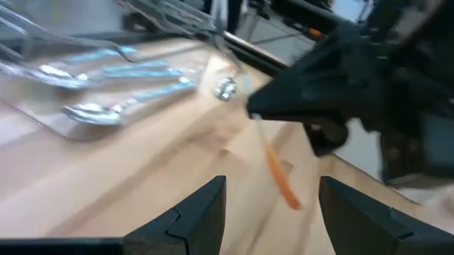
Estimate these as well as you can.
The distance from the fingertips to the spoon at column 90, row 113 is 24 centimeters.
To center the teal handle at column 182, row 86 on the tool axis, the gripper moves 12 centimeters to the left and 0 centimeters up.
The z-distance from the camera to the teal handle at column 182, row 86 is 39 centimeters.
